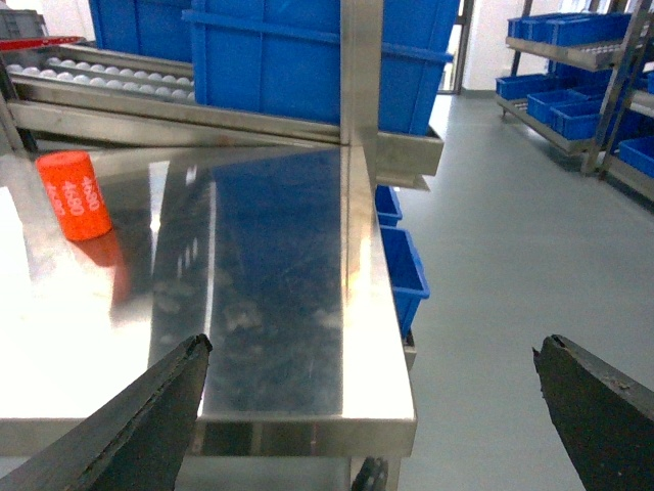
gripper lateral delta to the orange round capacitor = Left: 10.9 in
fingertip plane to the orange round capacitor = 12.0 in
